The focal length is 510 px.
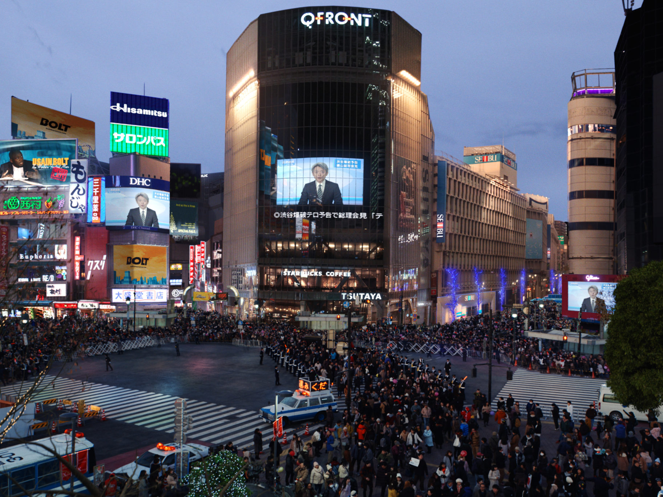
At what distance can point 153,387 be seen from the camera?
31.5 metres

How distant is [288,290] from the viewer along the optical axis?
241 ft

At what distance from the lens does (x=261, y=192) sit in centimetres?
7525

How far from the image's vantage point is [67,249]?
232ft

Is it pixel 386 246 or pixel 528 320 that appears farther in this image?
pixel 386 246

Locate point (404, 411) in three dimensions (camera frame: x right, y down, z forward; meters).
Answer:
(3.11, 6.93, 21.86)

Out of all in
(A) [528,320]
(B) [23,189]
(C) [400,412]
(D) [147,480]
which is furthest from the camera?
(B) [23,189]

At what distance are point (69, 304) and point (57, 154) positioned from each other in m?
20.6

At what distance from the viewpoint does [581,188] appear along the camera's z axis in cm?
7120

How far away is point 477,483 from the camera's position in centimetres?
1699

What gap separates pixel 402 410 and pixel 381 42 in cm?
6528

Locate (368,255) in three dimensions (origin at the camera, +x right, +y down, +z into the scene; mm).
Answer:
(5326, 928, 73064)

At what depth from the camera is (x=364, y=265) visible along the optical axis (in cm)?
7288

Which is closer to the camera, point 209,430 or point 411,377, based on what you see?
point 209,430

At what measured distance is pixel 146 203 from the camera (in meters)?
71.7

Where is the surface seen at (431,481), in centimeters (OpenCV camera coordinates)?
(278, 648, 1426)

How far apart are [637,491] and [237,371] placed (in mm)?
27023

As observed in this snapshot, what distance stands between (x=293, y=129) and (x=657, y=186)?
4706 cm

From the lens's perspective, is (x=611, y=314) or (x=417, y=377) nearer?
(x=611, y=314)

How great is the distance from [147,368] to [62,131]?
183ft

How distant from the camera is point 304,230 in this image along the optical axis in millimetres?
71374

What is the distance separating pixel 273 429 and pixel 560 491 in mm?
12638

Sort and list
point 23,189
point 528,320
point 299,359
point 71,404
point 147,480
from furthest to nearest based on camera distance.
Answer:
point 23,189
point 528,320
point 299,359
point 71,404
point 147,480
